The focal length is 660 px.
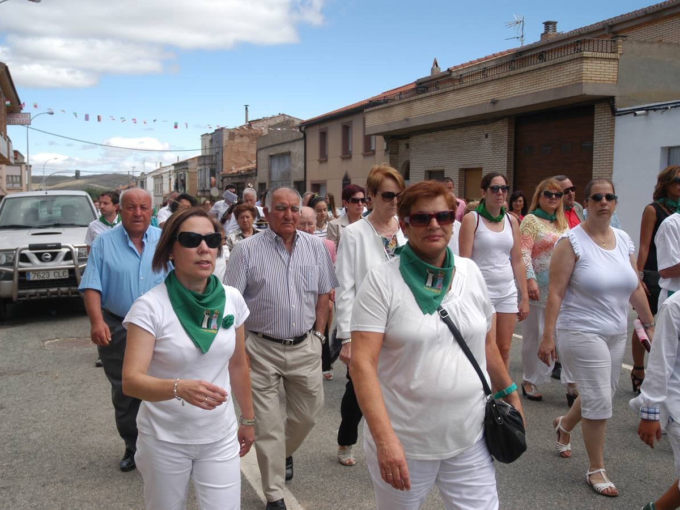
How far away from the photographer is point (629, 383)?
644cm

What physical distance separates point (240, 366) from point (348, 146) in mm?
30407

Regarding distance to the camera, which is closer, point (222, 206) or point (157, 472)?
point (157, 472)

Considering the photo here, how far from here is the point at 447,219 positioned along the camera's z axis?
263 centimetres

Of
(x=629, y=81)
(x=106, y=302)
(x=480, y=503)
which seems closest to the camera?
(x=480, y=503)

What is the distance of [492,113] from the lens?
2109 cm

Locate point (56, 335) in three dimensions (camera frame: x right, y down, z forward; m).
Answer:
(-4.01, 1.13, 9.22)

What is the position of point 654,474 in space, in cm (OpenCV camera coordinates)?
(207, 144, 434)

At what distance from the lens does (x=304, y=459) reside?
4704 millimetres

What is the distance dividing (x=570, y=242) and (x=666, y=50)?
1727 centimetres

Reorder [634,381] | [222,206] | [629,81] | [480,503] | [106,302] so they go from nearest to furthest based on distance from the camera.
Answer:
[480,503], [106,302], [634,381], [222,206], [629,81]

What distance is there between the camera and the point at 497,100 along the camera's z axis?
66.5 feet

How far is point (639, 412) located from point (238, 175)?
49.1 metres

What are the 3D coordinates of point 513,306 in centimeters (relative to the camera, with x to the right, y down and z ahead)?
(145, 43, 551)

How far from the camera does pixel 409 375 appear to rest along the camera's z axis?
8.36 ft

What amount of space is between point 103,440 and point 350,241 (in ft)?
8.47

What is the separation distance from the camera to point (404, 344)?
2533mm

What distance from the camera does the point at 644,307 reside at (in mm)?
4456

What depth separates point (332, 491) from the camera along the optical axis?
4168mm

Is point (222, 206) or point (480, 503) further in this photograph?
point (222, 206)

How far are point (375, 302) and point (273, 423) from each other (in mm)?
1722

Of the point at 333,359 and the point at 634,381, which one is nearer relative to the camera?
the point at 333,359

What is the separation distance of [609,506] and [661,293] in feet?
8.47
